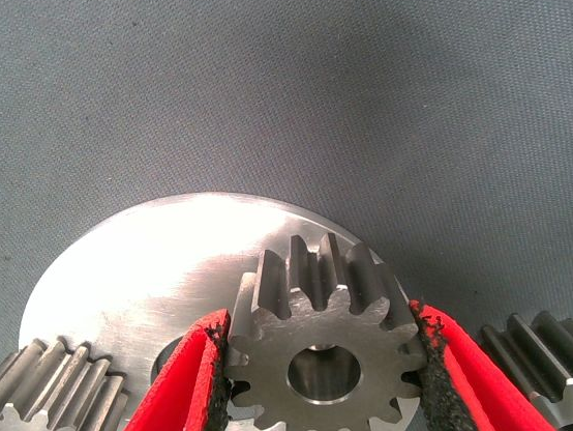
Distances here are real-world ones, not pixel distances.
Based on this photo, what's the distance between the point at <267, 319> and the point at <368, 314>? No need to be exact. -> The distance is about 2 centimetres.
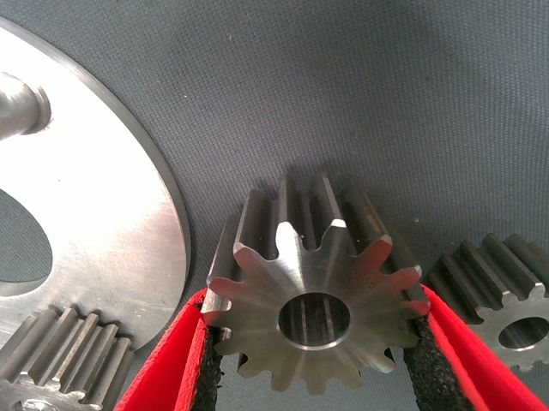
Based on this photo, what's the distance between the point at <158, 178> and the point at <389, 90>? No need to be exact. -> The distance is about 7 centimetres.
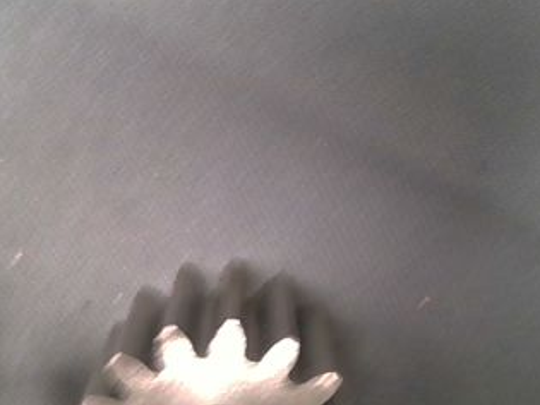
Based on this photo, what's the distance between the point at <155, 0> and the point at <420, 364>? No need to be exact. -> The distance is about 8 centimetres.
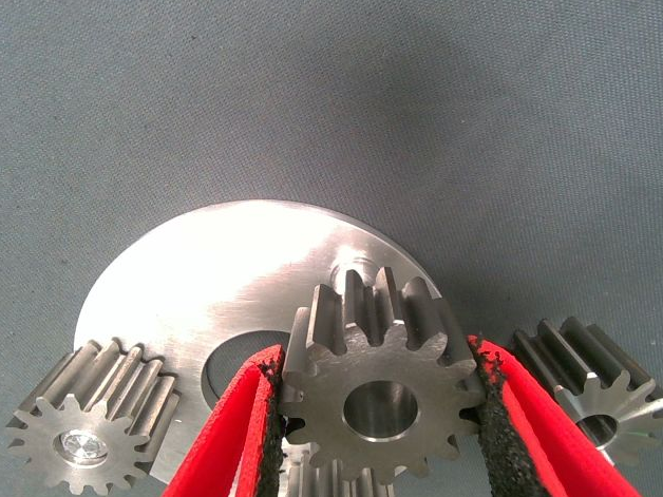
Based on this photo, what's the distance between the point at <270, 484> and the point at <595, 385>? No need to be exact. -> The distance is about 10 centimetres.
